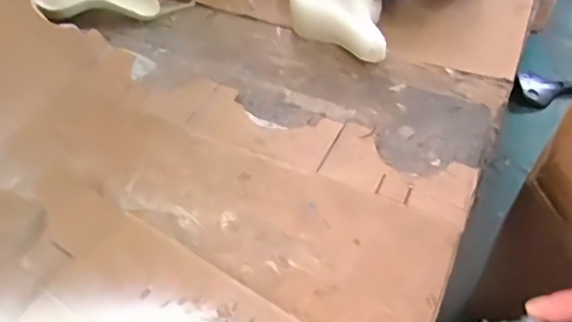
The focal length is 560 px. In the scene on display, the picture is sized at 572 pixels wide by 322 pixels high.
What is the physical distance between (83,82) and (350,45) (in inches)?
19.87

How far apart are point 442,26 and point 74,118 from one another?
2.494 feet

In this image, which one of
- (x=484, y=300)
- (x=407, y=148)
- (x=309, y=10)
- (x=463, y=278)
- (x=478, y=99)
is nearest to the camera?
(x=407, y=148)

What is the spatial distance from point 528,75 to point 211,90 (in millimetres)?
1481

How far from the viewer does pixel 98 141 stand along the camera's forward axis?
3.091ft

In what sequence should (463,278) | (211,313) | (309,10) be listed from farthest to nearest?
(463,278) > (309,10) > (211,313)

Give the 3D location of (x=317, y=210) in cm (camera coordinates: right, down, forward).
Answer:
(4.7, 7.3, 82.3)

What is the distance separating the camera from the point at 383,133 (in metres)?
0.952

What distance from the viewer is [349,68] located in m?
1.085

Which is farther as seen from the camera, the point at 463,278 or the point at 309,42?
the point at 463,278

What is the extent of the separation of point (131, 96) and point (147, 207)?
264 millimetres

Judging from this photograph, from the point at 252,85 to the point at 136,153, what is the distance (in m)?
0.253

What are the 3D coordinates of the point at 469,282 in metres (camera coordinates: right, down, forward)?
(0.607, 0.401, 1.814)

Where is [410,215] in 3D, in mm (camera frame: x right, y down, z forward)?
(185, 82, 819)

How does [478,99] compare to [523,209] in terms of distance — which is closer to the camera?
[478,99]

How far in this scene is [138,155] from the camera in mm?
922

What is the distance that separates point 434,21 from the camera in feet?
3.852

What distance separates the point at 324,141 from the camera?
2.997 ft

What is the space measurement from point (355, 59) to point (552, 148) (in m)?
0.404

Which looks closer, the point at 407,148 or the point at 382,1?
the point at 407,148

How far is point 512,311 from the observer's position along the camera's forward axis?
1251 millimetres

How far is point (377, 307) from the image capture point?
28.99 inches

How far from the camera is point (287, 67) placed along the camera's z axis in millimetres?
1093
